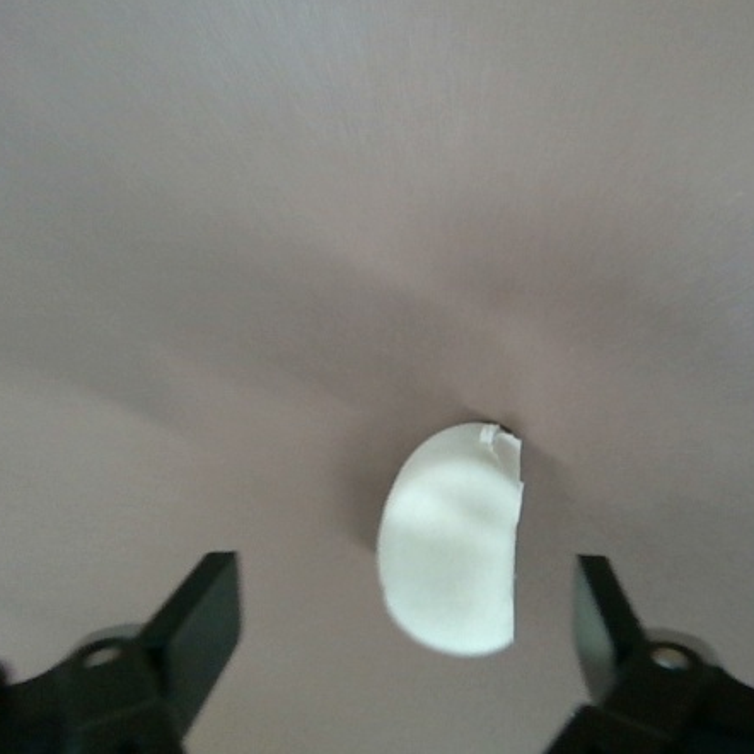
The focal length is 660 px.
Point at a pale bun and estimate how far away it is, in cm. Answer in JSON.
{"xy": [451, 539], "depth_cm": 19.1}
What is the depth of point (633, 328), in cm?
20.0
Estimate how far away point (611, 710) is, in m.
0.089
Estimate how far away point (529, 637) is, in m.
0.235
